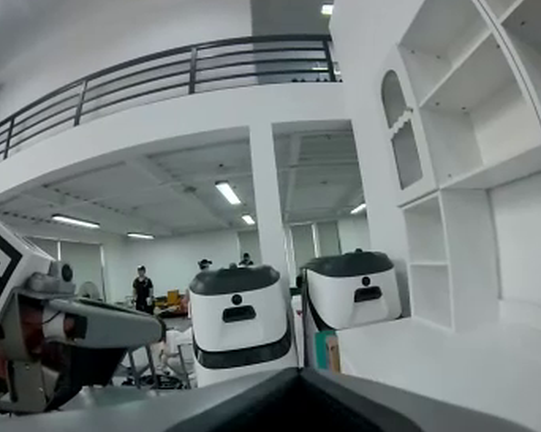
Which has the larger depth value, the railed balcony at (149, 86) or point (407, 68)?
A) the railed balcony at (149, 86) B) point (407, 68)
A
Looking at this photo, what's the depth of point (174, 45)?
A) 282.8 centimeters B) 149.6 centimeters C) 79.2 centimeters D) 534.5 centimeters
A
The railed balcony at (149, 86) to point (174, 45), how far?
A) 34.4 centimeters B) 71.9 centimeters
B
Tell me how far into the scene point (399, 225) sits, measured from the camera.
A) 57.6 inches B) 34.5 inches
A
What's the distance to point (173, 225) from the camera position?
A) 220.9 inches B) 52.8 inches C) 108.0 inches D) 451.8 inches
A
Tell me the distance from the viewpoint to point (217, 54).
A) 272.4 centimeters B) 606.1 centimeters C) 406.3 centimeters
A
